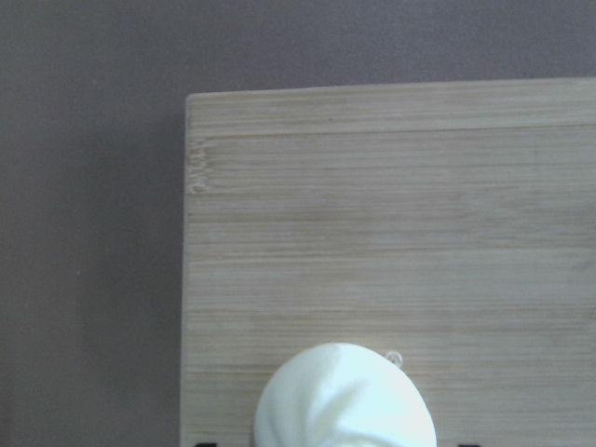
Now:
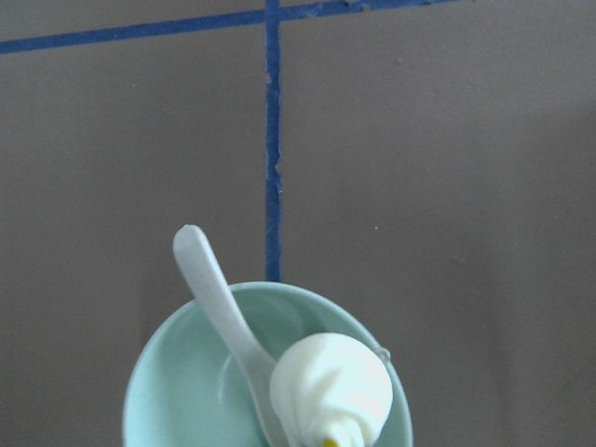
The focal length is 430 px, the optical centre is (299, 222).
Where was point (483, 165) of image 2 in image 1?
[4, 198]
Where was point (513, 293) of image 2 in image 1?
[13, 368]
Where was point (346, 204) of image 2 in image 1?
out of view
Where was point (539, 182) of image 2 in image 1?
[65, 225]
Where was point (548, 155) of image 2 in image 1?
[81, 191]
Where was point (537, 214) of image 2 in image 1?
[56, 267]
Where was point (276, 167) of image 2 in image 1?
out of view
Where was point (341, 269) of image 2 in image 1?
out of view
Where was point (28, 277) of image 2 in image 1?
out of view
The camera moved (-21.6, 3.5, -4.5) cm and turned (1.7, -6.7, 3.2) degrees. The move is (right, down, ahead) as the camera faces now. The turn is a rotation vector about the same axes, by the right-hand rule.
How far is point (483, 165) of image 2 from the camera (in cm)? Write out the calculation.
Same point in image 1: (4, 198)
Lens distortion: small
Corrected for the turn = (4, 198) rotated by (-1.7, 6.7, -3.2) degrees = (72, 226)
Shift in x = 72 - 483 = -411 px
Pixels from centre = 72 - 299 = -227 px
Depth = (focal length × move right - pixels from centre × move ahead) / shift = (430 × (-21.6) - (-227) × (-4.5)) / (-411) = (-9288 - 1021.5) / (-411) = -10309.5 / (-411) = 25.1 cm
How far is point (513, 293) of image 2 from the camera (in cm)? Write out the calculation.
Same point in image 1: (13, 368)
Lens distortion: small
Corrected for the turn = (13, 368) rotated by (-1.7, 6.7, -3.2) degrees = (86, 386)
Shift in x = 86 - 513 = -427 px
Pixels from centre = 86 - 299 = -213 px
Depth = (focal length × move right - pixels from centre × move ahead) / shift = (430 × (-21.6) - (-213) × (-4.5)) / (-427) = (-9288 - 958.5) / (-427) = -10246.5 / (-427) = 24.0 cm
